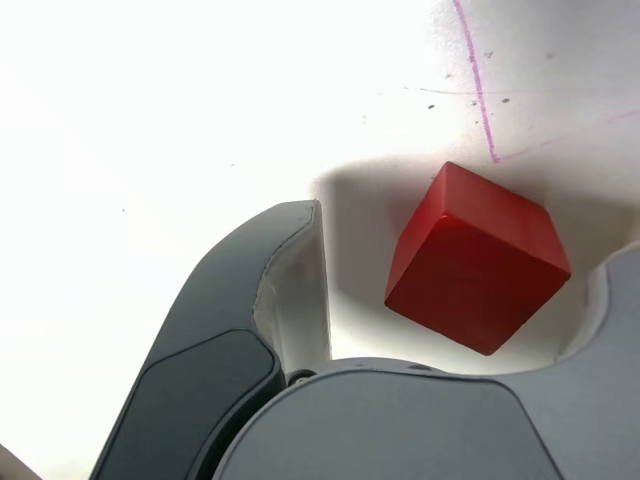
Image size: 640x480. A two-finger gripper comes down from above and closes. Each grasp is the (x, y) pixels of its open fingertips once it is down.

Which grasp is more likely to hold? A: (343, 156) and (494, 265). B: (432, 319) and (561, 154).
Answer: B

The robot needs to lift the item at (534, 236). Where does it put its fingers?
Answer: [[358, 208], [595, 269]]

